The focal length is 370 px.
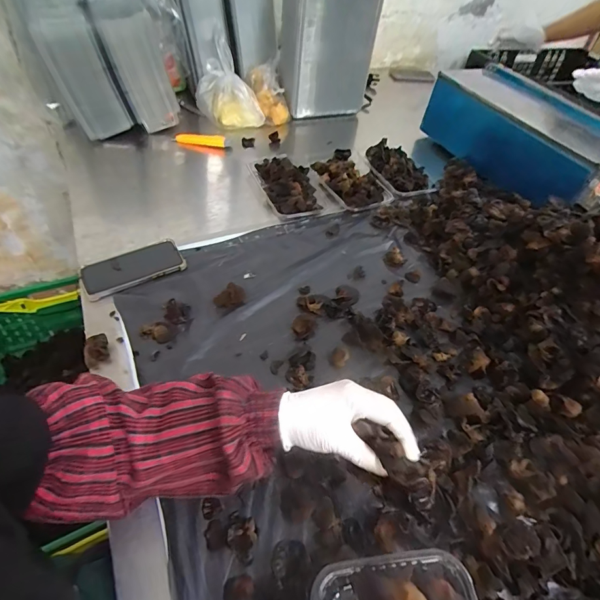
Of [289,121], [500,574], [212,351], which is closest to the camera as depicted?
[500,574]

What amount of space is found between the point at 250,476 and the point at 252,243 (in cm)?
49.0

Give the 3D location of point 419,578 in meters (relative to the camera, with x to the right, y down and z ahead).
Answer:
(0.096, 0.224, 0.301)

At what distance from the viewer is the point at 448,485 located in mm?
445

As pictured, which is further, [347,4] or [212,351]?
[347,4]

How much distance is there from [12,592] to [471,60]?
1.920m

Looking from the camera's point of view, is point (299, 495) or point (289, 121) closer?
point (299, 495)

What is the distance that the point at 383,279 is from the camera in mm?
702

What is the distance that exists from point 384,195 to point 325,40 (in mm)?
479

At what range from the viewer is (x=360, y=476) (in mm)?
464

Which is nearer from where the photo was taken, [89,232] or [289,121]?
[89,232]

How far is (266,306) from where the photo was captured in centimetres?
63.3

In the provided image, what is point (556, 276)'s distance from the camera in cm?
57.8

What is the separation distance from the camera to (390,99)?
129.1 cm

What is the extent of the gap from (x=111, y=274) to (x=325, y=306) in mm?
385

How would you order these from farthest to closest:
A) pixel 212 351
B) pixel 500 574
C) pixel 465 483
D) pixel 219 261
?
pixel 219 261
pixel 212 351
pixel 465 483
pixel 500 574

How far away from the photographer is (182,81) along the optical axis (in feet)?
3.754

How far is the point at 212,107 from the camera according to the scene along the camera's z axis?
105.1cm

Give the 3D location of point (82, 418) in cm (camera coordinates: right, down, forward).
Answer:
(-19.0, 10.3, 32.6)

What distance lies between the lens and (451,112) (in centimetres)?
103.4

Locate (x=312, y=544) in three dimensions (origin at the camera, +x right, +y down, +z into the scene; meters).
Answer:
(0.013, 0.267, 0.408)

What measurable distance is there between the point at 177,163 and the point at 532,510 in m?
1.017

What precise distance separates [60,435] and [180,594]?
0.701 feet
